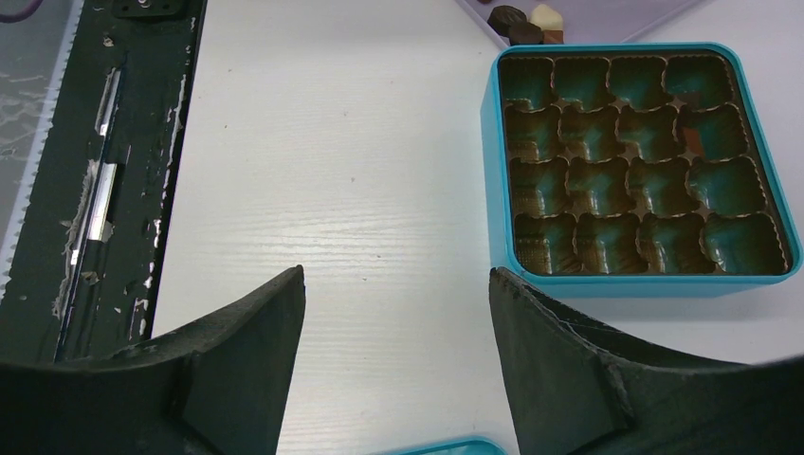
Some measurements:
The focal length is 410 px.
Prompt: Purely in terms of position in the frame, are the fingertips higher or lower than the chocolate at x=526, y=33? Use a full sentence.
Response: In the frame, the fingertips appear lower than the chocolate at x=526, y=33.

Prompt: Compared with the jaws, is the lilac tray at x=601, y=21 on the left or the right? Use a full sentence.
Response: Relative to my fingers, the lilac tray is on my right.

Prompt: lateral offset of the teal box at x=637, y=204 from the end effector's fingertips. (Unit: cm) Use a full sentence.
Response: Centering the tool tip on the teal box at x=637, y=204 calls for a sideways translation of 16.7 cm to the right.

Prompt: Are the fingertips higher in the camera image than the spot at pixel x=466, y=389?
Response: Yes.

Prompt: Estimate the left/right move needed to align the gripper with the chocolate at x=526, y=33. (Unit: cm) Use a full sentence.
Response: Taken left-right from the claw, the chocolate at x=526, y=33 is located 11.3 cm to the right.

